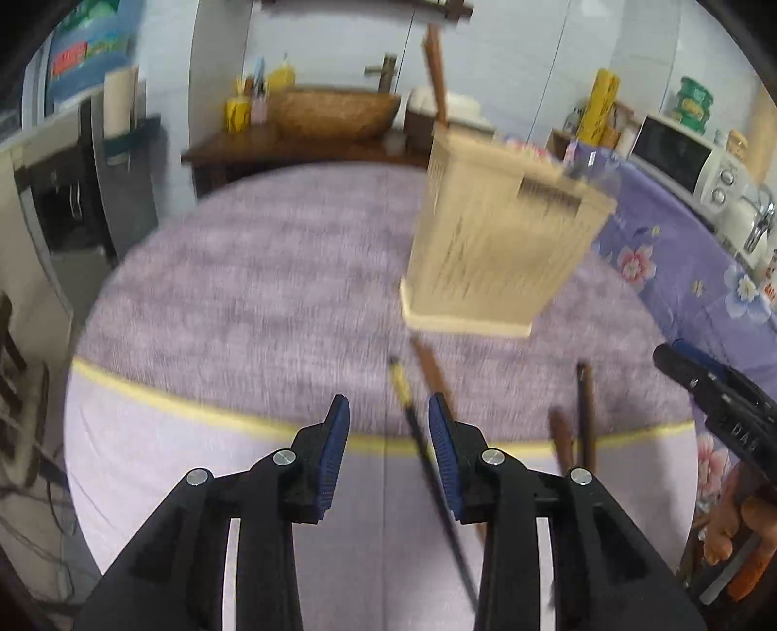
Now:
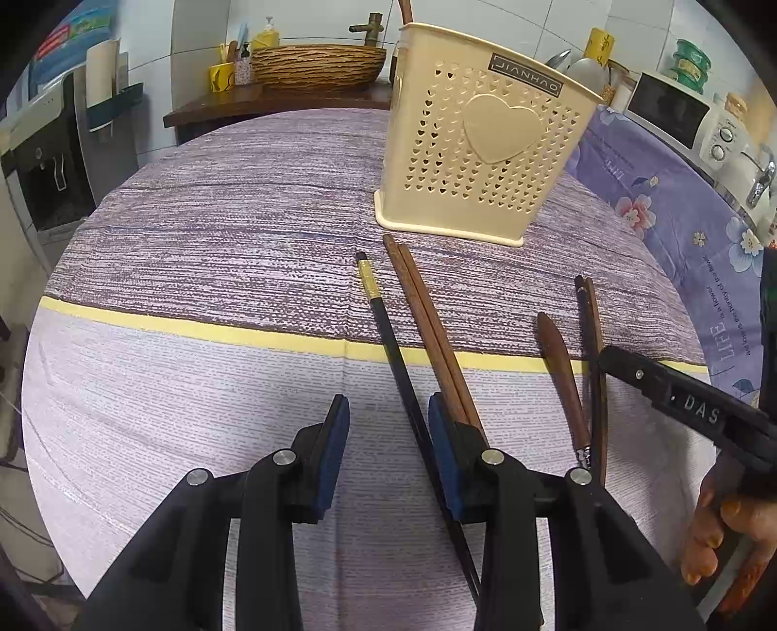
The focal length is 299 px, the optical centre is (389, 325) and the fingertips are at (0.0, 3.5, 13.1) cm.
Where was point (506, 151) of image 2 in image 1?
[525, 261]
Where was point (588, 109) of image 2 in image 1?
[600, 222]
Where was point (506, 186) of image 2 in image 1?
[520, 288]
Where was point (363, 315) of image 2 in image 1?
[397, 419]
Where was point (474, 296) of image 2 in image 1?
[487, 392]
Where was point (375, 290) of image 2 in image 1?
[408, 397]
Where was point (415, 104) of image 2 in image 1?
[447, 225]
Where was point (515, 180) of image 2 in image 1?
[529, 283]
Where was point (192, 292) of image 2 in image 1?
[243, 389]
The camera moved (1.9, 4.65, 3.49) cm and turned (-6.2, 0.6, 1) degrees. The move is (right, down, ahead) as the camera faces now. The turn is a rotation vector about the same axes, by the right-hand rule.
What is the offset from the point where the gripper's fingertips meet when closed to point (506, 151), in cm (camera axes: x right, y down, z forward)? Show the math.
Match in image 1: (525, 261)
Lens distortion: too large to triangulate
Estimated depth ≈ 16.4 cm
Right of the camera ≈ 7.9 cm
Down from the camera ≈ -11.7 cm
Offset = (right, down, depth) − fingertips = (7.9, -11.7, 16.4) − (0.0, 3.5, 13.1) = (7.9, -15.2, 3.3) cm
Would closing now pinch that exact spot? no
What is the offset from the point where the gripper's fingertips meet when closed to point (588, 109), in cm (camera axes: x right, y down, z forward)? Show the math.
Match in image 1: (600, 222)
Lens distortion: too large to triangulate
Estimated depth ≈ 12.8 cm
Right of the camera ≈ 13.7 cm
Down from the camera ≈ -14.8 cm
Offset = (right, down, depth) − fingertips = (13.7, -14.8, 12.8) − (0.0, 3.5, 13.1) = (13.7, -18.3, -0.3) cm
Would closing now pinch that exact spot? no
